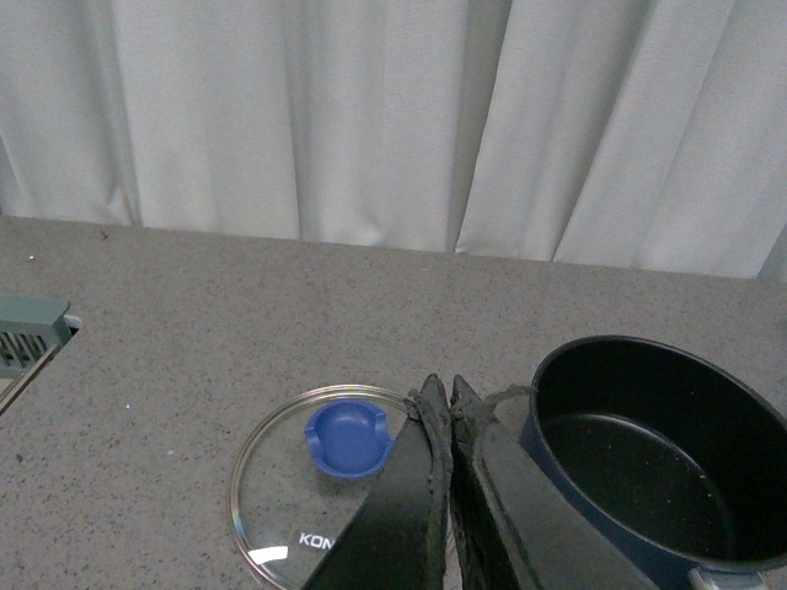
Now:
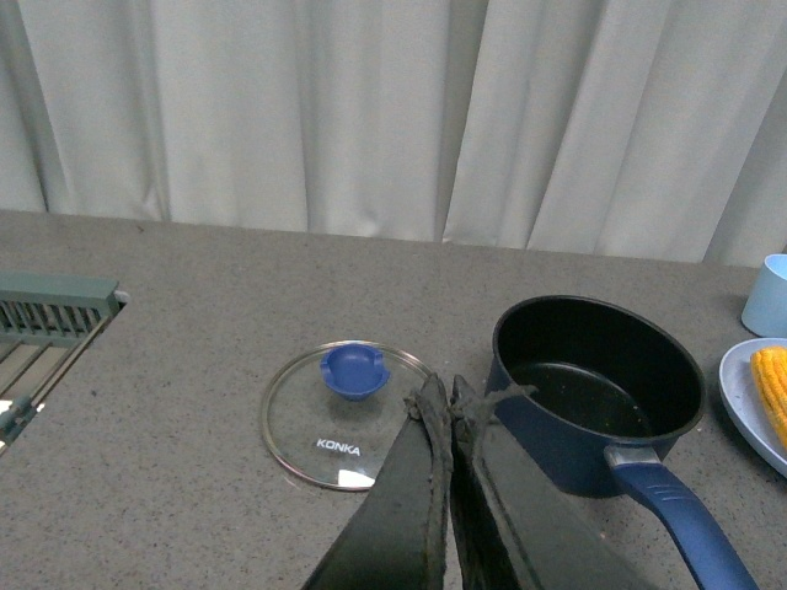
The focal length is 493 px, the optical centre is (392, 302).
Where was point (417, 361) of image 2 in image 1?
hidden
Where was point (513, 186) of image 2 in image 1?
[541, 188]
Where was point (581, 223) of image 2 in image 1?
[618, 232]
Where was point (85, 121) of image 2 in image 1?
[33, 108]
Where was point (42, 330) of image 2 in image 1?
out of view
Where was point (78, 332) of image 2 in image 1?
[23, 360]
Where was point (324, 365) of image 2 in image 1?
[310, 432]
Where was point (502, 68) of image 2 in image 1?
[534, 46]
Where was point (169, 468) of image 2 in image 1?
[103, 573]
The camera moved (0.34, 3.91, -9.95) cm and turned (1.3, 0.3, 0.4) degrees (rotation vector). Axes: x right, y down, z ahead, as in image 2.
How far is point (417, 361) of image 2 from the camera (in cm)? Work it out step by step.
Match in image 1: hidden, so can't triangulate
Depth by eye: about 49.9 cm
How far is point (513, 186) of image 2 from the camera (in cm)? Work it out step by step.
Match in image 1: (541, 188)
Lens distortion: small
With the camera's turn undone = (541, 188) rotated by (-1.3, -0.3, -0.4) degrees = (537, 199)
Disparity in x = 537 - 513 = 24 px
Pixels from centre = 537 - 392 = 145 px
Depth = (focal length * move right - pixels from centre * move ahead) / disparity = (493 * 0.34 - 145 * (-9.95)) / 24 = (167.62 - (-1442.75)) / 24 = 1610.37 / 24 = 67.1 cm
